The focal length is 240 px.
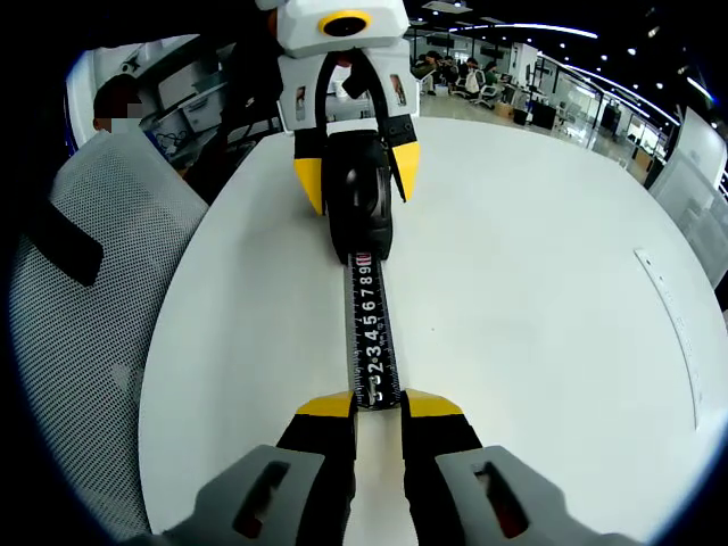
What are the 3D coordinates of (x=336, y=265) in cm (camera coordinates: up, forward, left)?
(1.0, 18.4, 2.8)

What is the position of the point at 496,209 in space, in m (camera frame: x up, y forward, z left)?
(0.073, 0.224, -0.130)

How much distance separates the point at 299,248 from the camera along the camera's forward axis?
0.197 meters

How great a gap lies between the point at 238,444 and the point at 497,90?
196.82 inches

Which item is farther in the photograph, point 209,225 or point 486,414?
point 209,225

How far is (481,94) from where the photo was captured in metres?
3.106

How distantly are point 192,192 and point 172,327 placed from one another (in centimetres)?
19.7

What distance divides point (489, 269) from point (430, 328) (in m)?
0.074

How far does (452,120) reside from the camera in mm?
439

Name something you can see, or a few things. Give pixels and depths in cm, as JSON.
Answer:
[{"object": "blade", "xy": [372, 330], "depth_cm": 13.7}, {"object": "case", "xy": [360, 206], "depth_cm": 14.6}]

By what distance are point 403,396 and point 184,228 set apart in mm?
312

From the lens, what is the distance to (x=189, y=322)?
155mm

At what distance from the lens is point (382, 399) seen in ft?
0.368

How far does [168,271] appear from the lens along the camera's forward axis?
8.17 inches

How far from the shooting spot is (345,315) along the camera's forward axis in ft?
0.514

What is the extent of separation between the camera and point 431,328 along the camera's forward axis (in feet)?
0.490

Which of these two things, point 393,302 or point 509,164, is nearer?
point 393,302

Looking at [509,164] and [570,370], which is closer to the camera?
[570,370]
